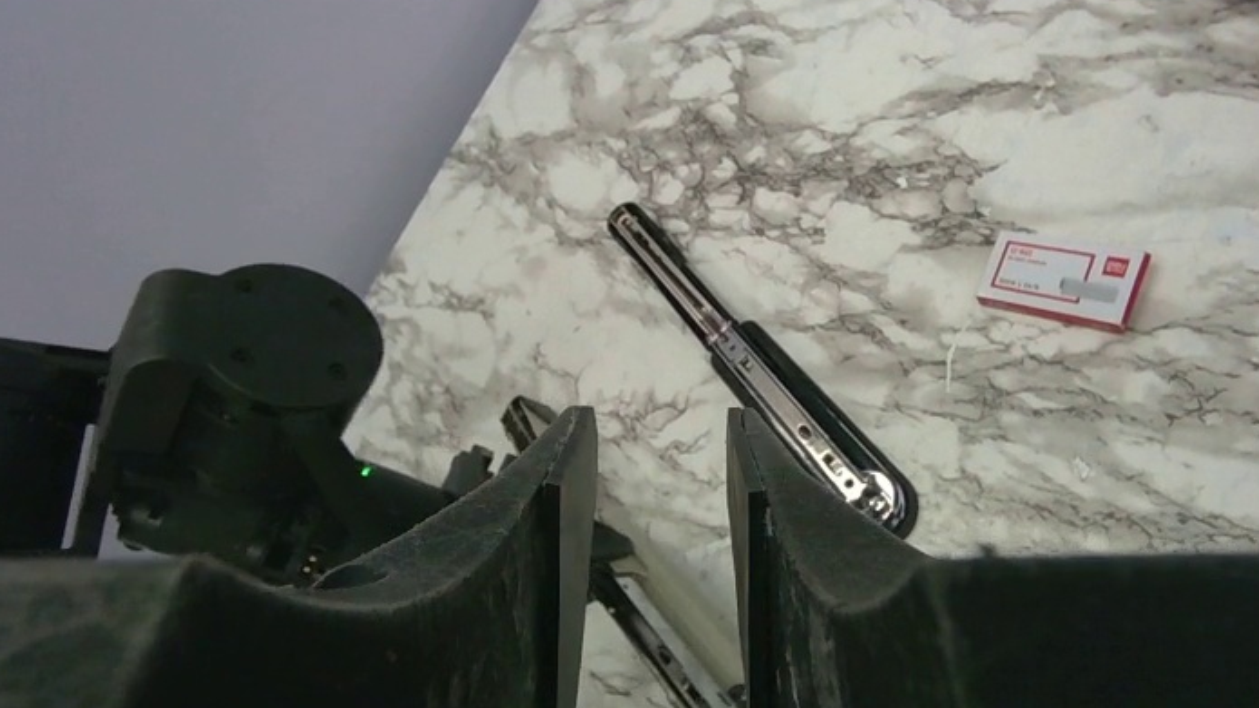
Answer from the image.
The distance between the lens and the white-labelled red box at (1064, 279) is 37.8 cm.
